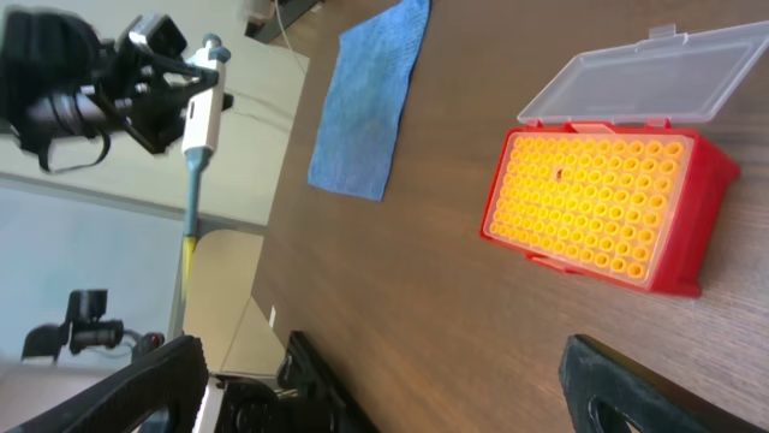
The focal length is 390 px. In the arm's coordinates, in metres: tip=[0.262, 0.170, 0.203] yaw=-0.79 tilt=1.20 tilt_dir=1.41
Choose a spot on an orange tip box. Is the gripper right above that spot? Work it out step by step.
Orange tip box: at (607, 191)
Where the gripper would land: (722, 364)
Offset right in the picture ≈ -0.014 m
Offset up in the picture ≈ 0.090 m
Picture right, in the arm's axes = (cos(yaw), sin(yaw)) = (cos(-0.79), sin(-0.79)) = (0.704, -0.710)
Picture up, in the arm's axes = (-sin(yaw), cos(yaw)) = (0.710, 0.704)
Move = offset right × picture right + offset up × picture up = -0.014 × (0.704, -0.710) + 0.090 × (0.710, 0.704) = (0.054, 0.073) m
Goal = tip + move = (0.262, 0.170) + (0.054, 0.073) = (0.316, 0.243) m
Length of the move = √(0.054² + 0.073²) = 0.091 m
Lined up (within 0.02 m)? 0.091 ≥ 0.02, so no
